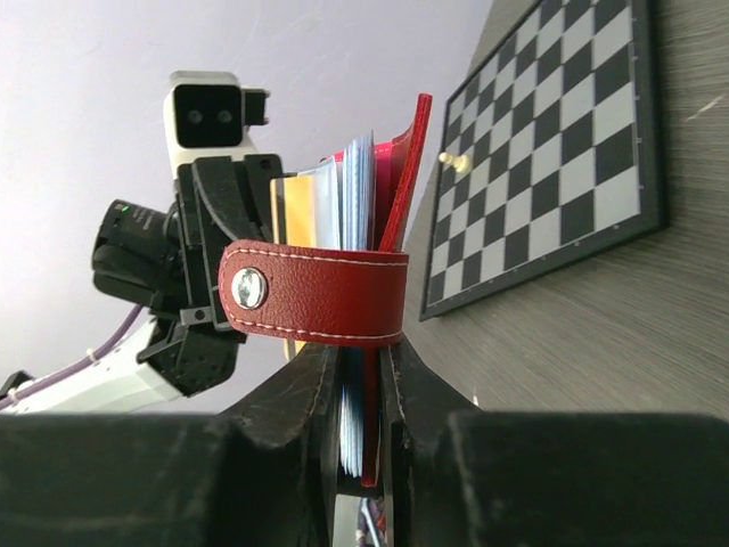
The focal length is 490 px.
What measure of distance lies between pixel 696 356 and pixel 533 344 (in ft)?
0.47

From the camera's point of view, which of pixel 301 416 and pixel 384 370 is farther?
pixel 384 370

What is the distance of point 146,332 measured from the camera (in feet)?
1.34

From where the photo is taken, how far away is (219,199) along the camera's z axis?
27.2cm

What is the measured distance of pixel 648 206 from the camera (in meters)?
0.30

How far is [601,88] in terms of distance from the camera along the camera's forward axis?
14.65 inches

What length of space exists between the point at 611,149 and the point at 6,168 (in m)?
0.72

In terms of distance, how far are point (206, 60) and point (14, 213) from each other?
33.6 cm

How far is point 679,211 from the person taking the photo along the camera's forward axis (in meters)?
0.30

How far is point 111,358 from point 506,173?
392 mm

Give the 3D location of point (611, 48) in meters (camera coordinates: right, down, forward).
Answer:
(0.190, -0.173, 0.373)

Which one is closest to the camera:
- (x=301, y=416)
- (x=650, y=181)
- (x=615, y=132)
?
(x=301, y=416)

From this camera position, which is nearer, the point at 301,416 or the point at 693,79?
the point at 301,416

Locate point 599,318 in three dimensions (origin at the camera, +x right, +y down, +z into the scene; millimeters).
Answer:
(165, 32, 342)

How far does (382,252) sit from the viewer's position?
112mm

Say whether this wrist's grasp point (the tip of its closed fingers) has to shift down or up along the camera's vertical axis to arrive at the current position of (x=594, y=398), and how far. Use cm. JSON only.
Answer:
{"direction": "down", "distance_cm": 6.7}

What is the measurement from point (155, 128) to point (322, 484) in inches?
27.73

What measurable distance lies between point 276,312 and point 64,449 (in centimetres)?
8.0

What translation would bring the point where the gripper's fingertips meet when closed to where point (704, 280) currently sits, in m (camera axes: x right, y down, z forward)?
(0.194, -0.013, 0.125)

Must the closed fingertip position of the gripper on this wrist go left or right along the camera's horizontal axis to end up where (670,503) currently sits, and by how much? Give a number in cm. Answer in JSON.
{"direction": "right", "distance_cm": 2.0}

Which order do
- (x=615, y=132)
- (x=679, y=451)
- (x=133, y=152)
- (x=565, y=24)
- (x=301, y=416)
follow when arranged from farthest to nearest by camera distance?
1. (x=133, y=152)
2. (x=565, y=24)
3. (x=615, y=132)
4. (x=301, y=416)
5. (x=679, y=451)

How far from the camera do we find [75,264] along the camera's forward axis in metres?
0.71

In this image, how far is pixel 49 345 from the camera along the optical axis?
0.73 metres

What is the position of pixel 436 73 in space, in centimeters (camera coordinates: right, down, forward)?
(10.9, -30.1, 73.8)

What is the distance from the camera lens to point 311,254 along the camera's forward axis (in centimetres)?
10.9

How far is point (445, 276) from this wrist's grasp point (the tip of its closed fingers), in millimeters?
396

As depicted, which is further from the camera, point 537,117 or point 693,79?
point 537,117
